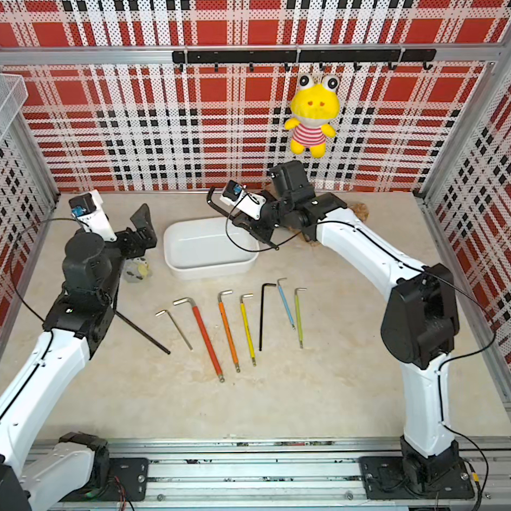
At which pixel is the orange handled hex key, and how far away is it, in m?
(228, 330), 0.942 m
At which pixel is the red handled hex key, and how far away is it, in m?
(199, 321), 0.962 m
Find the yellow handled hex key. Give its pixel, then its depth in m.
(246, 324), 0.957 m
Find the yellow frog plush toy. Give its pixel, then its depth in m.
(314, 103), 0.930 m
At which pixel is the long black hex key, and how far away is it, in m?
(117, 314), 0.976 m
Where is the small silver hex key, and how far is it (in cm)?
(163, 311), 97.7 cm
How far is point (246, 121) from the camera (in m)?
1.101
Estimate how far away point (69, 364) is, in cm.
52.3
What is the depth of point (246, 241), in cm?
113.2
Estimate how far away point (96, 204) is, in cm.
66.1
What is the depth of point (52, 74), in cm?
96.7
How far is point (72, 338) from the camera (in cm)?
54.2
